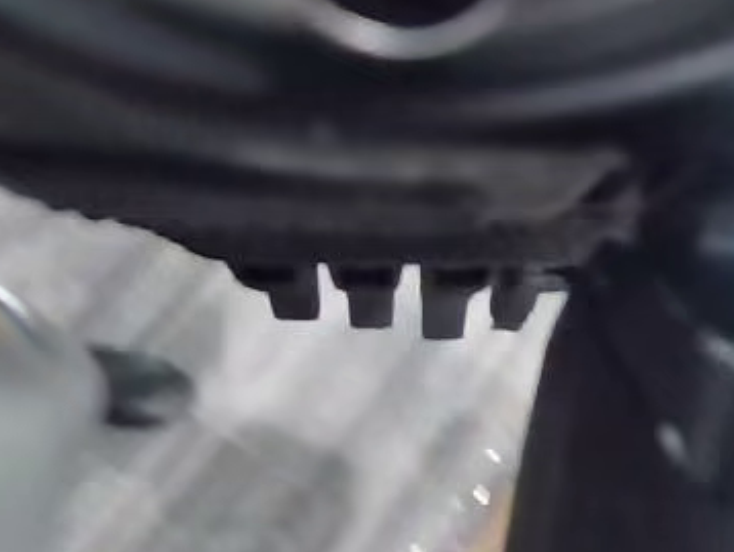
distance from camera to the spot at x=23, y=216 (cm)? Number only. 55.4
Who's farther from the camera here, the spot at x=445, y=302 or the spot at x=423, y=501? spot at x=423, y=501
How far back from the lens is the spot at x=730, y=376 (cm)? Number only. 4.4
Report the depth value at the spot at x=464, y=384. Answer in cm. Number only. 65.1
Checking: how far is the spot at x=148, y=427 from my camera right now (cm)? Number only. 52.3
